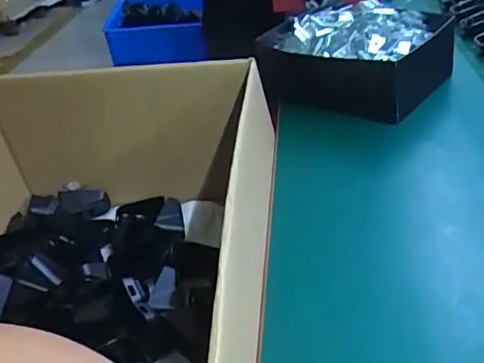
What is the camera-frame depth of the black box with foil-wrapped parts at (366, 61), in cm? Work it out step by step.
Edge pixels: (259, 36), (449, 76)
Actual size parallel to the image plane ≈ 27.8 cm
Size in pixels = √((449 − 259)² + (76 − 36)²) = 194 px
Focal length ≈ 520 px
Depth = focal length × actual size ÷ size in pixels = 520 × 27.8 ÷ 194 = 74.5 cm
